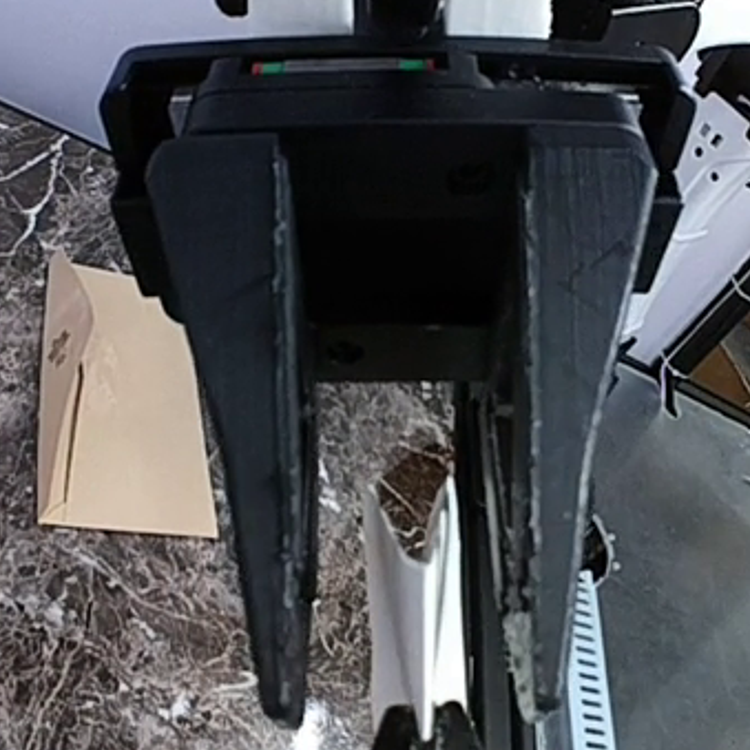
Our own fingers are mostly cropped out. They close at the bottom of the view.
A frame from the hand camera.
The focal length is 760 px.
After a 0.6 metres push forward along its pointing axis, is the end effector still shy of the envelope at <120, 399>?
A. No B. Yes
A
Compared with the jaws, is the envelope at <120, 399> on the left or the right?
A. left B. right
A
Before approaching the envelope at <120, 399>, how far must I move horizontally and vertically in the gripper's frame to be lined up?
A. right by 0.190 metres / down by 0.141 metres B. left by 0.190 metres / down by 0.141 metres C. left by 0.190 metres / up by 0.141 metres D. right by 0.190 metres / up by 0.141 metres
B
